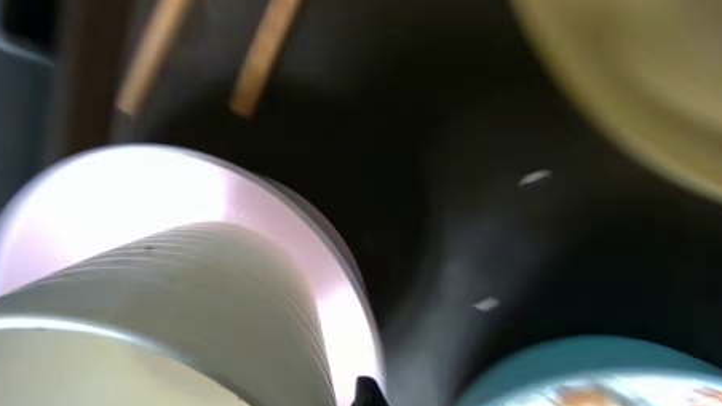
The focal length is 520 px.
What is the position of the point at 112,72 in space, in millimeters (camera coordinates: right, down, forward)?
(-83, -43, 171)

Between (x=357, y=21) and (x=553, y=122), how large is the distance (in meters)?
0.064

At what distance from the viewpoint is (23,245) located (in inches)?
5.42

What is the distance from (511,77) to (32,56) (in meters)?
0.149

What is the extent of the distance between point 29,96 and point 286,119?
8.6 centimetres

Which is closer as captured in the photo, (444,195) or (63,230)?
(63,230)

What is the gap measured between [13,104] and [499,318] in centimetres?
17.0

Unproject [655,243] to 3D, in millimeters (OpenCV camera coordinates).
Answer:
(86, 12, 155)

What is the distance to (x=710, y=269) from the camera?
15.4 centimetres

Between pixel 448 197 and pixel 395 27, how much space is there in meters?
0.053

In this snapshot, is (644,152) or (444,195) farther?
(444,195)

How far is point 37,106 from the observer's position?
0.555ft

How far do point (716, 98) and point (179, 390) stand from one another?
0.159 meters

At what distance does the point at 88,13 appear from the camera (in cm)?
16.4

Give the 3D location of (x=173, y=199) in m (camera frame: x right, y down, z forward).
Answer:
(-0.051, -0.001, 0.140)

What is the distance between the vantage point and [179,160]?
13.0 centimetres

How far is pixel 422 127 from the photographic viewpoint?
0.160 m

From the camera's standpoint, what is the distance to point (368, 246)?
169 millimetres

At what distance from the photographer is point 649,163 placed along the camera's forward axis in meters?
0.152

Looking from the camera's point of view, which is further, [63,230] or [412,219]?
[412,219]

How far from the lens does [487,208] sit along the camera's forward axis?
16.1 cm
